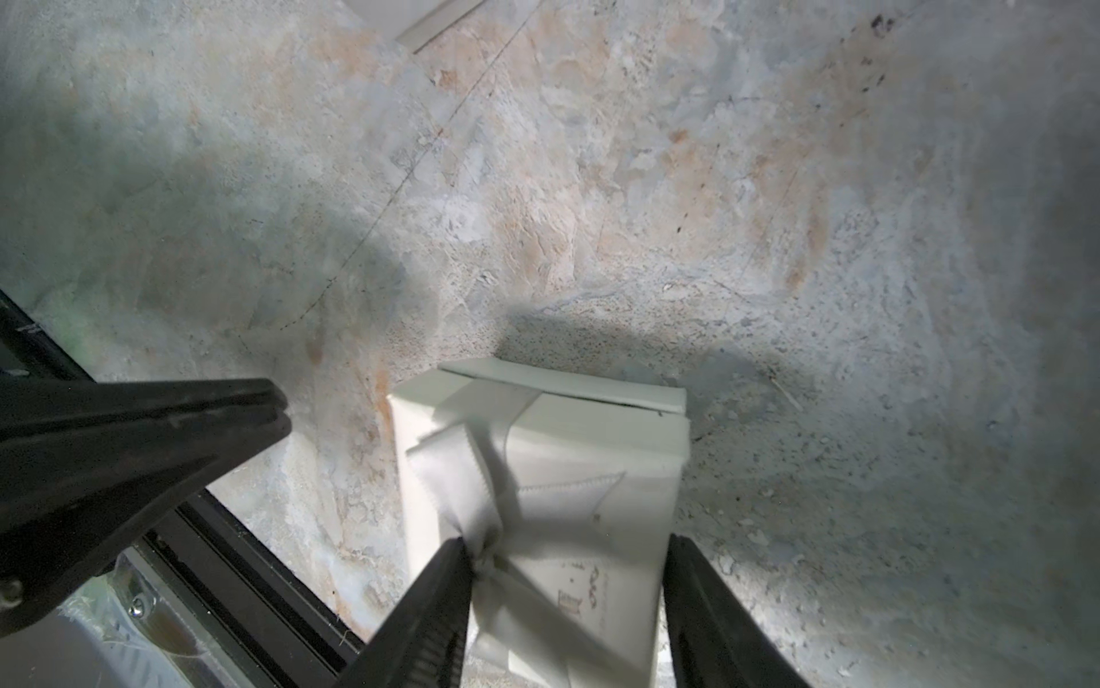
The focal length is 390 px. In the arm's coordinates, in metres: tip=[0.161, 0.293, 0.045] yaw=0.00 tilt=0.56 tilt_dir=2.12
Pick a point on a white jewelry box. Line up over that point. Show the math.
White jewelry box: pixel (572, 476)
Going straight down, the gripper lands at: (562, 560)
Offset right in the image ~ 0.005 m
Offset up in the image ~ 0.022 m
Image right, in the arm's axes = (cos(yaw), sin(yaw)) = (cos(0.00), sin(0.00)) = (1.000, 0.000)
Image up, in the arm's axes = (-sin(yaw), cos(yaw)) = (0.000, 1.000)
Move = offset right * image right + offset up * image up = 0.005 * (1.000, 0.000) + 0.022 * (0.000, 1.000) = (0.005, 0.022) m
Target = tip + move = (0.161, 0.293) + (0.005, 0.022) = (0.166, 0.315) m
Distance to move = sqrt(0.005**2 + 0.022**2) = 0.023 m
Lined up already (within 0.02 m)? 0.023 >= 0.02, so no
